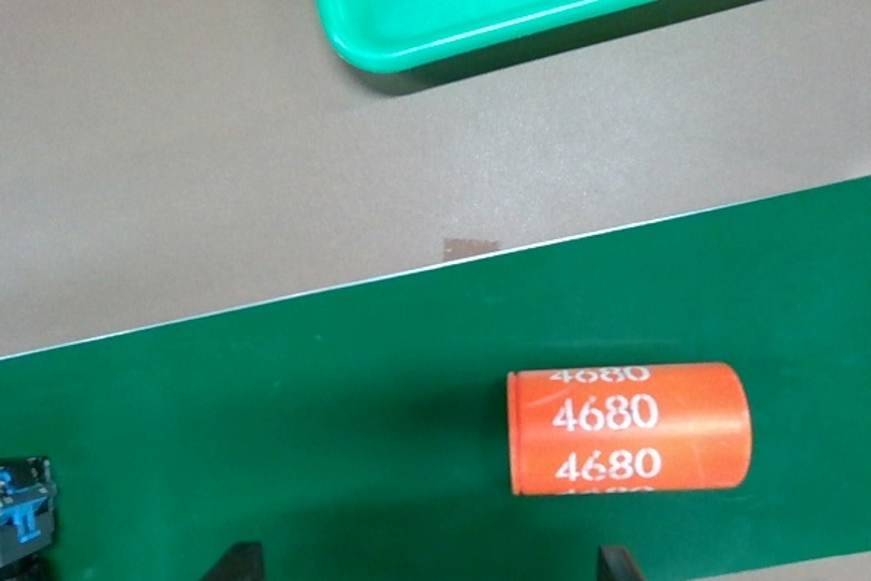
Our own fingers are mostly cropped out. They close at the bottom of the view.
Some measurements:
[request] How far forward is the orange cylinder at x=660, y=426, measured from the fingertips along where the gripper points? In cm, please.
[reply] 1.9 centimetres
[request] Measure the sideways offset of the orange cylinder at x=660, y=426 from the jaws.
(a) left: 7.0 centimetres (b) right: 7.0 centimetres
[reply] (b) right: 7.0 centimetres
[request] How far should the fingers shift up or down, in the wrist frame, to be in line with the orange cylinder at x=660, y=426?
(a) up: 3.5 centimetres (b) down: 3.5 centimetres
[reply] (a) up: 3.5 centimetres
